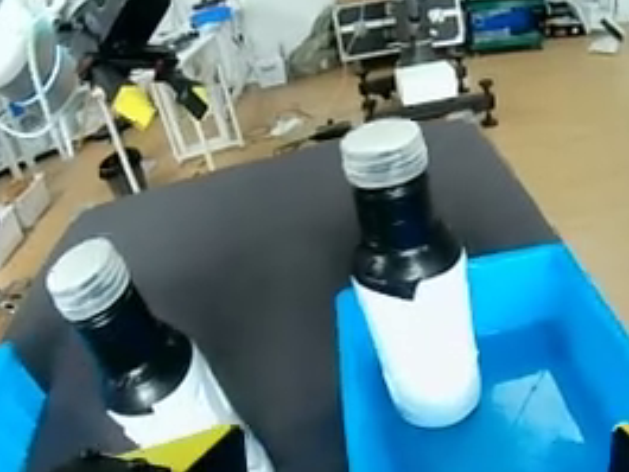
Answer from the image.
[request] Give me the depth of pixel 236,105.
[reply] 3830 mm
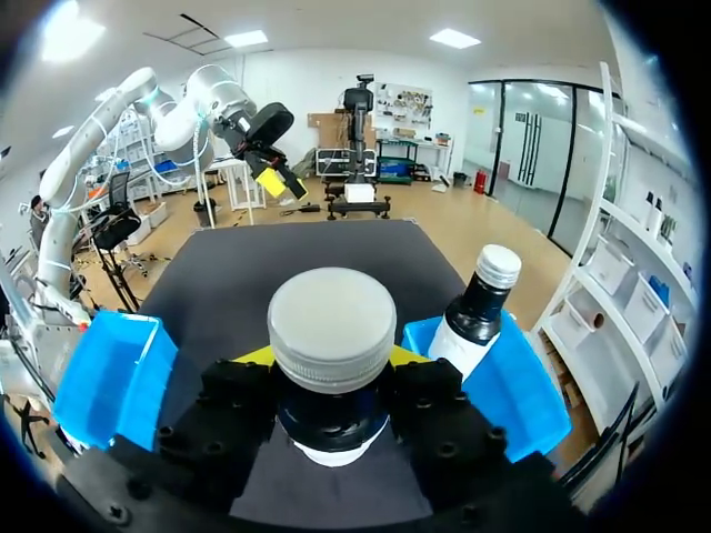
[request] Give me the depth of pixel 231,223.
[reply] 2416 mm
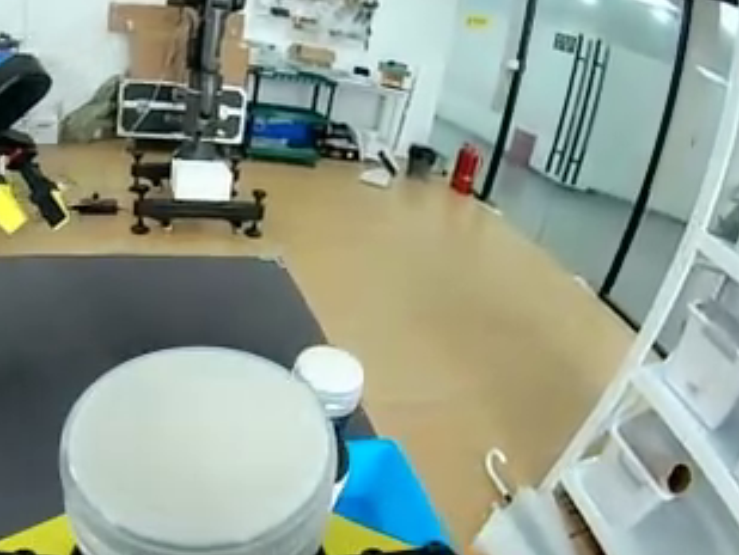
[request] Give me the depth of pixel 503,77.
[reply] 4113 mm
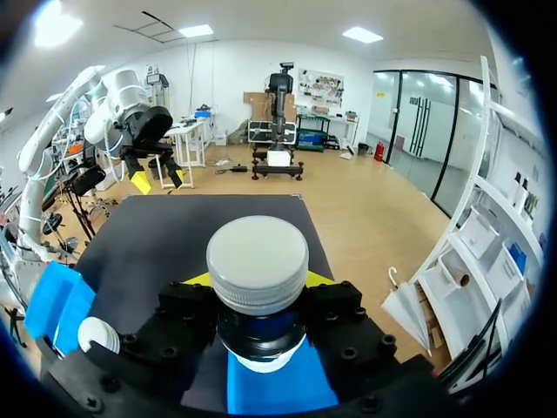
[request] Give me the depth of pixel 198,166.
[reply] 2756 mm
